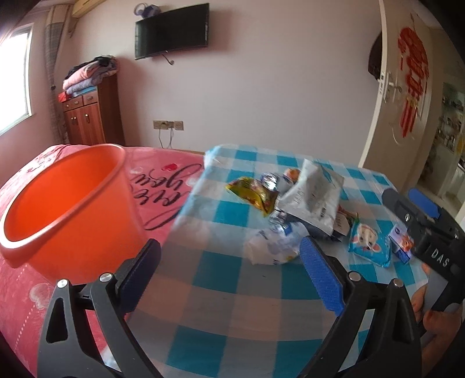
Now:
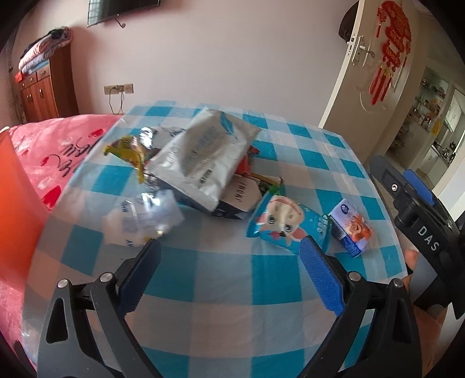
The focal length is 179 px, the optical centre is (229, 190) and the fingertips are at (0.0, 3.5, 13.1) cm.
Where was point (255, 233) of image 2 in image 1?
[353, 248]
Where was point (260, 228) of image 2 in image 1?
[356, 245]
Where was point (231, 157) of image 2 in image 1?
[334, 199]
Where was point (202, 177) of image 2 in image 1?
[321, 213]
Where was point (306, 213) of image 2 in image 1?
[378, 234]
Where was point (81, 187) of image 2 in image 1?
[200, 217]
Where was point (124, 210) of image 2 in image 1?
[265, 238]
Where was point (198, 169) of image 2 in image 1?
[317, 207]
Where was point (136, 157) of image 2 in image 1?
[255, 196]
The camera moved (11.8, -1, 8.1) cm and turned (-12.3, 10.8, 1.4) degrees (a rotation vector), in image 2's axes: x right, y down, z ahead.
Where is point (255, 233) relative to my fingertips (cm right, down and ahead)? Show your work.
Same point in image 1: (353, 248)
Lens distortion: too large to triangulate
Depth by eye ~ 17.7 cm
Right of the camera ~ 2.6 cm
Down from the camera ~ 4.4 cm
Offset = (right, down, depth) - fingertips = (2.6, 4.4, 17.7) - (0.0, 3.5, 13.1) = (2.6, 0.9, 4.6) cm
Is that point where the fingertips would close? no
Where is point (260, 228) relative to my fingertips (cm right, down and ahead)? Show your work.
Same point in image 1: (356, 245)
Lens distortion: too large to triangulate
Depth by eye ~ 17.7 cm
Right of the camera = (x - centre x) * depth / focal length = (260 - 229) * 17.7 / 179 = 3.1 cm
Down from the camera = (y - centre y) * depth / focal length = (228 - 190) * 17.7 / 179 = 3.8 cm
Offset = (right, down, depth) - fingertips = (3.1, 3.8, 17.7) - (0.0, 3.5, 13.1) = (3.1, 0.3, 4.6) cm
Is that point where the fingertips would close? no
